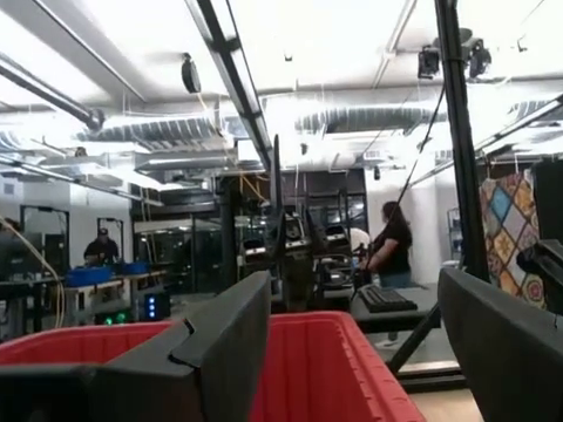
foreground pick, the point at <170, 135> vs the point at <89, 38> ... the point at <89, 38>
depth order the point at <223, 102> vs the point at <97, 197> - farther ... the point at <97, 197>
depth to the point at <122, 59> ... 3.86 m
